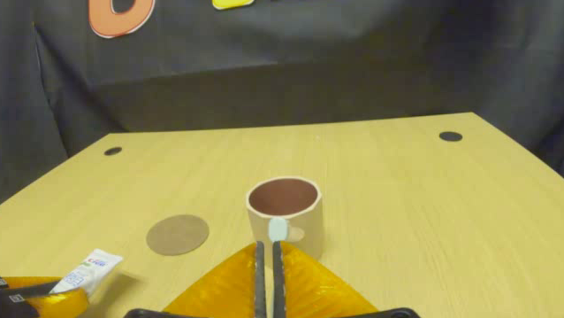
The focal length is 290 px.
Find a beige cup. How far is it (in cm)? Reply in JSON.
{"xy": [284, 198], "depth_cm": 30.9}
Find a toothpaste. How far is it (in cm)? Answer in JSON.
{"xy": [91, 271], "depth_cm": 21.1}
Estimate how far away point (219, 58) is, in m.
0.70
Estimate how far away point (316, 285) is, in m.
0.10
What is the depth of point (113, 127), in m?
0.86
